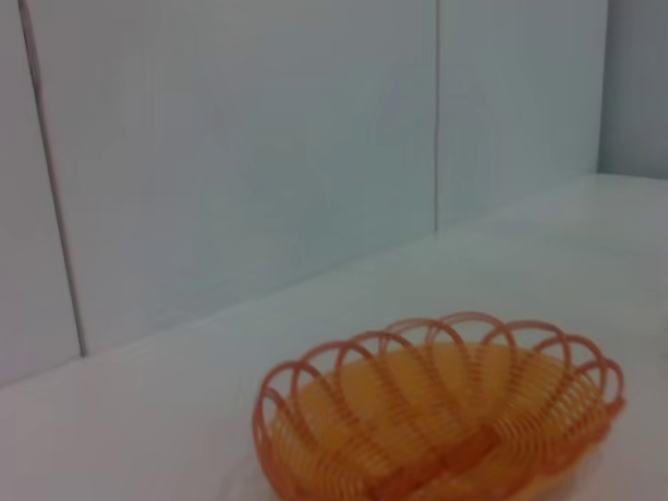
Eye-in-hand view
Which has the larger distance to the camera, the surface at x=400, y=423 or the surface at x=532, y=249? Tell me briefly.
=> The surface at x=532, y=249, by depth.
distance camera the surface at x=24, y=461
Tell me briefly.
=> 343 mm or so.
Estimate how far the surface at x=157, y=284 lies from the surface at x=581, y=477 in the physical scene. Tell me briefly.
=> Somewhere around 301 mm.
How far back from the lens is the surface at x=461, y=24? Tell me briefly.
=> Estimated at 660 mm.
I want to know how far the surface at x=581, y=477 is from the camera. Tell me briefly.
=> Somewhere near 308 mm.
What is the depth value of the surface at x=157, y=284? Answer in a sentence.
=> It's roughly 473 mm from the lens.
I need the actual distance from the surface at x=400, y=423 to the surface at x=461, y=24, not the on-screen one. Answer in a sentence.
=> I'd say 462 mm.
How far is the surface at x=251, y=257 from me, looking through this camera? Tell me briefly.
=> 527 mm, roughly.
